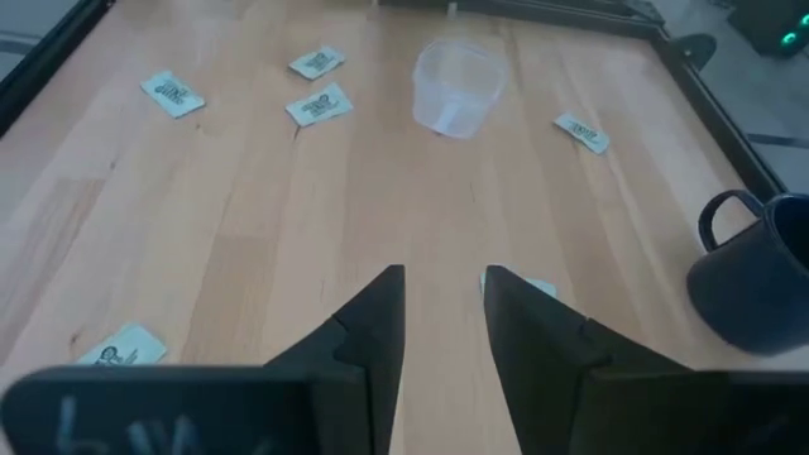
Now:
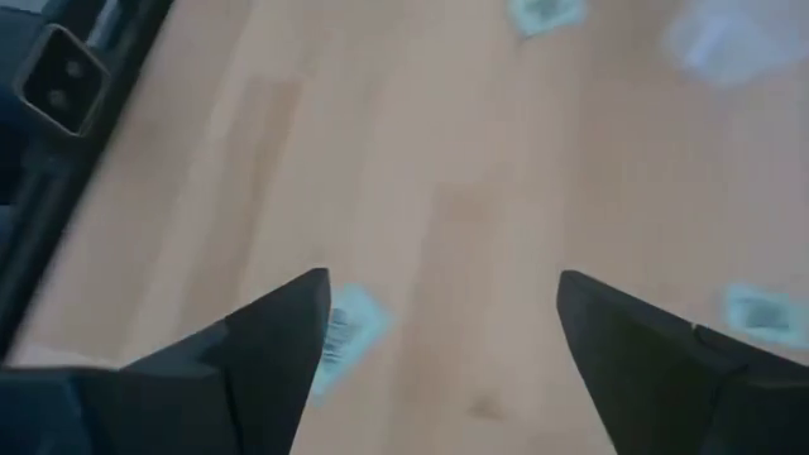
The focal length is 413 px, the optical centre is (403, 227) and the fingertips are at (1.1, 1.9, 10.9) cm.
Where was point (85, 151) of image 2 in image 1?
out of view
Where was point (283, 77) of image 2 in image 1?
[90, 177]
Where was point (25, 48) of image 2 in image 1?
out of view
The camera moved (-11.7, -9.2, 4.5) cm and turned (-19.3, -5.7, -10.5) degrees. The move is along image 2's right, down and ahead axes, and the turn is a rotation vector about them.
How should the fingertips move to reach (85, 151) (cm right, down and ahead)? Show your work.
In image 1: out of view, so can't triangulate
Depth ~ 21.9 cm
Right of the camera ~ -17.1 cm
Down from the camera ~ -4.1 cm
From the fingertips = (right, down, depth) - fingertips = (-17.1, -4.1, 21.9) - (1.1, 1.9, 10.9) = (-18.2, -6.0, 11.0) cm
Between the fingers? no
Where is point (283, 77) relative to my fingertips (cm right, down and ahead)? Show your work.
In image 1: (90, 177)
Lens distortion: small
Corrected for the turn = (90, 177) rotated by (19.3, 5.7, 10.5) degrees = (144, -25)
Parallax in x = 144 - 283 = -139 px
Pixels from centre = 144 - 403 = -259 px
Depth = (focal length * move right - pixels from centre * move ahead) / parallax = (413 * (-11.7) - (-259) * 4.5) / (-139) = (-4832.1 - (-1165.5)) / (-139) = -3666.6 / (-139) = 26.4 cm
Right of the camera = (x - centre x) * depth / focal length = (283 - 403) * 26.4 / 413 = -7.7 cm
Down from the camera = (y - centre y) * depth / focal length = (77 - 227) * 26.4 / 413 = -9.6 cm
From the fingertips = (right, down, depth) - fingertips = (-7.7, -9.6, 26.4) - (1.1, 1.9, 10.9) = (-8.8, -11.5, 15.5) cm
Between the fingers? no
